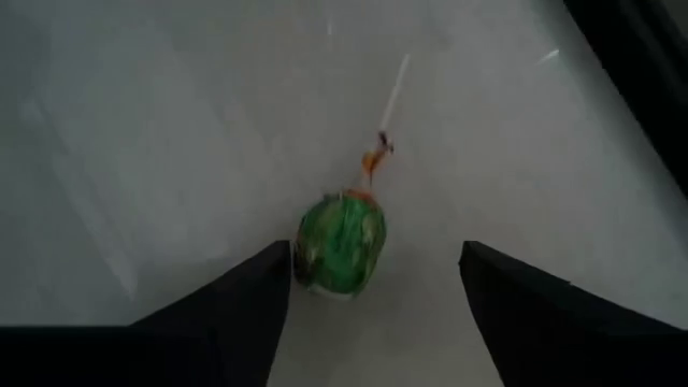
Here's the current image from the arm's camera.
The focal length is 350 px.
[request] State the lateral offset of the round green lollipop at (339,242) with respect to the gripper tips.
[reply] With respect to the gripper tips, the lateral displacement of the round green lollipop at (339,242) is 1.2cm to the left.
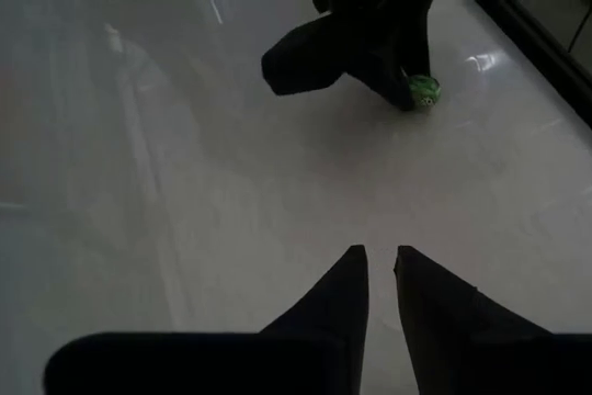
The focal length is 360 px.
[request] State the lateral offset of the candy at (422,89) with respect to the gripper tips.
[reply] With respect to the gripper tips, the lateral displacement of the candy at (422,89) is 4.7cm to the right.
